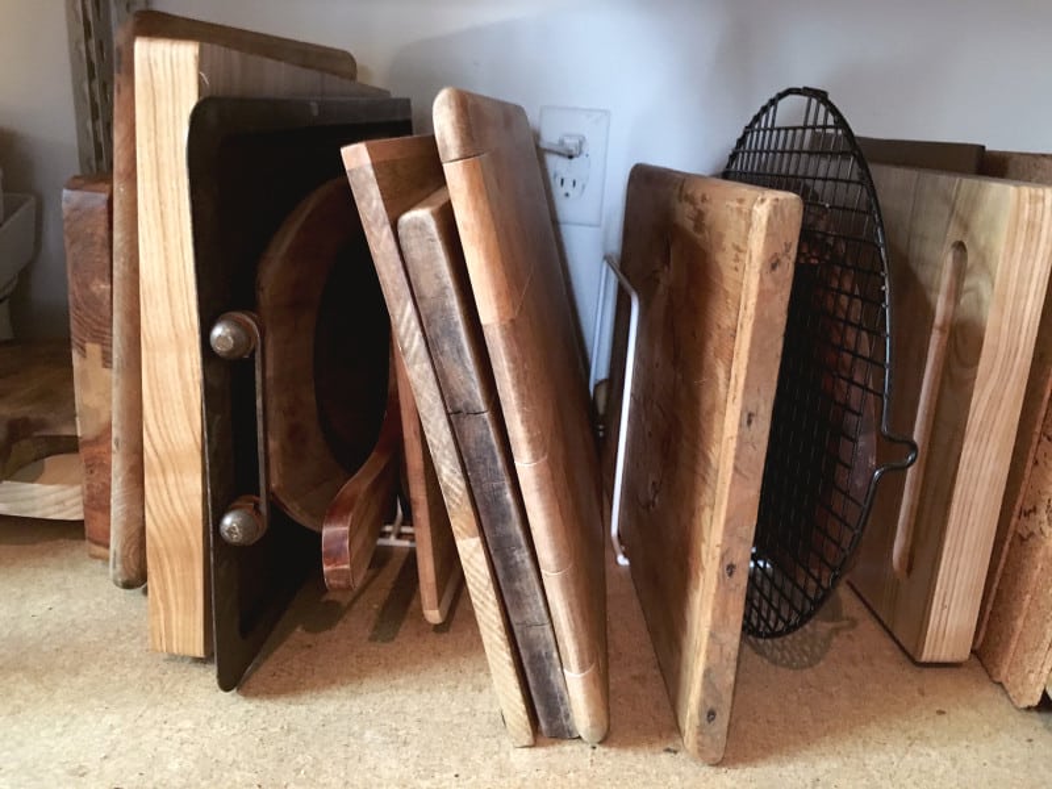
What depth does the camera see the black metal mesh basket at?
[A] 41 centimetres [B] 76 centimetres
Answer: [B] 76 centimetres
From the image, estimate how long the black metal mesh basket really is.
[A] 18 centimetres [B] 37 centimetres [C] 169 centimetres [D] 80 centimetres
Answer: [B] 37 centimetres
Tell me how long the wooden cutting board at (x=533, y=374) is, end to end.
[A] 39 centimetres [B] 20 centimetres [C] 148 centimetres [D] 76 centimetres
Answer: [A] 39 centimetres
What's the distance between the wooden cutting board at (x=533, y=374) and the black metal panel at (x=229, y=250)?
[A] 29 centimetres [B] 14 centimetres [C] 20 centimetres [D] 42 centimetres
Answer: [C] 20 centimetres
